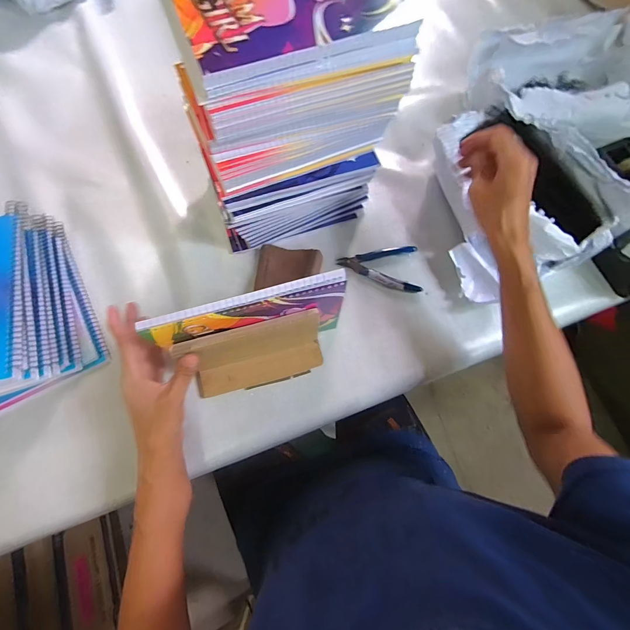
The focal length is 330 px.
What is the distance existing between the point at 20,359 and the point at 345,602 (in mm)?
389

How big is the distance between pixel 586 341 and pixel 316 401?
1.364m

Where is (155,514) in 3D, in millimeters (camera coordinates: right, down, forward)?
(-158, 198, 332)

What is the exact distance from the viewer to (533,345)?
355mm

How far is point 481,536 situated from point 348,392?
22.0 cm

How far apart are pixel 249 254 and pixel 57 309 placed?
25.7cm

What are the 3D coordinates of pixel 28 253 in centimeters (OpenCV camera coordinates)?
(-35.8, -7.7, 41.8)

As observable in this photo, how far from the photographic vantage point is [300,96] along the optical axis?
0.302 m

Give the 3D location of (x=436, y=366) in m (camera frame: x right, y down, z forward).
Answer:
(0.166, 0.070, 0.458)

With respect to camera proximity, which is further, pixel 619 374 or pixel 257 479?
pixel 619 374

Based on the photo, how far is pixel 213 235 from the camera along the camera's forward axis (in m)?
0.495

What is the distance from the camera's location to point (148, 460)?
33.2 centimetres

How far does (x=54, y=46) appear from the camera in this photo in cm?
59.7

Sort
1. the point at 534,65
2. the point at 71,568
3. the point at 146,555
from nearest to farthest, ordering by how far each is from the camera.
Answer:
the point at 146,555, the point at 534,65, the point at 71,568

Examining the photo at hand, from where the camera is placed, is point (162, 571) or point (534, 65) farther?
point (534, 65)

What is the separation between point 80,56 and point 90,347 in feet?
1.744

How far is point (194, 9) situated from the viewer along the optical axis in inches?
10.95

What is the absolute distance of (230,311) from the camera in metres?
0.310

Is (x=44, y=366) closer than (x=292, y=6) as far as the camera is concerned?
No

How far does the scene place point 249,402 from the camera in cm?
42.9

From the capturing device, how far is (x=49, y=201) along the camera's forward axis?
1.624 feet

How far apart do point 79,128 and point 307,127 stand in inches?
17.48

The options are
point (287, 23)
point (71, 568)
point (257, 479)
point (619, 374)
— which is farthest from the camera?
point (619, 374)
